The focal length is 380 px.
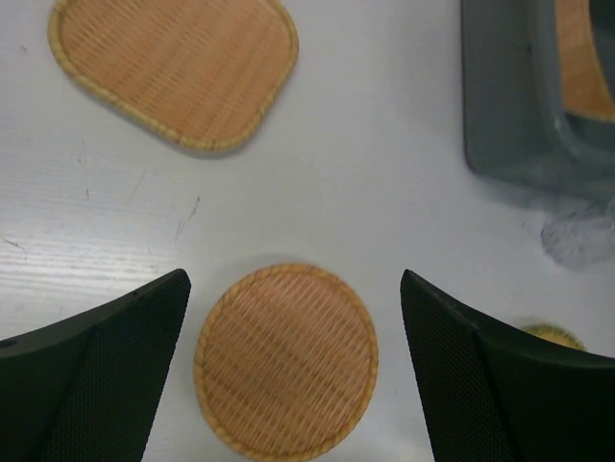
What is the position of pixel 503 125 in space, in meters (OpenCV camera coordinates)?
(0.218, -0.121, 0.417)

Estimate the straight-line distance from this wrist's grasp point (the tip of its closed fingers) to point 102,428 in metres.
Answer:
0.08

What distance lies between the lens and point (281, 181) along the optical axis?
390 millimetres

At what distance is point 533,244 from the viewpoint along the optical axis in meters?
0.51

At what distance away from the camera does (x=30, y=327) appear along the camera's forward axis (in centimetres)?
29.5

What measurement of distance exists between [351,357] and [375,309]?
61mm

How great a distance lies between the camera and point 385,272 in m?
0.42

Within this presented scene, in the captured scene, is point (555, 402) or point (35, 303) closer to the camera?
point (555, 402)

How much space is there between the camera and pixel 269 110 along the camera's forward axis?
399 mm

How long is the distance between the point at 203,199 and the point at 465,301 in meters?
0.33

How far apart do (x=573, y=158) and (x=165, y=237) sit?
385mm

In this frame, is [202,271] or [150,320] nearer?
[150,320]

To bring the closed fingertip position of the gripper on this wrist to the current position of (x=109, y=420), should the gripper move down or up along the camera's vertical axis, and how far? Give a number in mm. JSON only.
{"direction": "down", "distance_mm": 28}

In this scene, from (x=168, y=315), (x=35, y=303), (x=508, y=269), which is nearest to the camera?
(x=168, y=315)

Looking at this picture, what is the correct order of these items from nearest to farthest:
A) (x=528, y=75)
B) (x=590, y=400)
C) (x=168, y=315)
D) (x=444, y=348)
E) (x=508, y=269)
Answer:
(x=590, y=400) < (x=444, y=348) < (x=168, y=315) < (x=528, y=75) < (x=508, y=269)

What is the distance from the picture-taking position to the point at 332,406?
0.36 metres

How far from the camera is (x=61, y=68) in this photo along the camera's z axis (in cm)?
33.3

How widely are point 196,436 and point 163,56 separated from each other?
0.35 meters

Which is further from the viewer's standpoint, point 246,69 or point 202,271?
point 246,69

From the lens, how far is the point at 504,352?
0.235 feet

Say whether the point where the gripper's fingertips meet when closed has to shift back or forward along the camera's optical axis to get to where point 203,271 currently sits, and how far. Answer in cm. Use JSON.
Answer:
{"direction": "forward", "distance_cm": 19.9}

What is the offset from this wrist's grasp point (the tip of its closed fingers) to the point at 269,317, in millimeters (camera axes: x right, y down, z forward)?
(-29, 60, 203)

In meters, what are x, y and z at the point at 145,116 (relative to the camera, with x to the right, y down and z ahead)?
(-0.143, -0.104, 0.331)

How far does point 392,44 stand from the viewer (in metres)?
0.47

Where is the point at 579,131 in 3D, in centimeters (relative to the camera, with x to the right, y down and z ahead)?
(42.3, -16.0, 58.0)

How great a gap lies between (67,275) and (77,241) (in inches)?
1.16

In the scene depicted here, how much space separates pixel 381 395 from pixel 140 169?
32.7cm
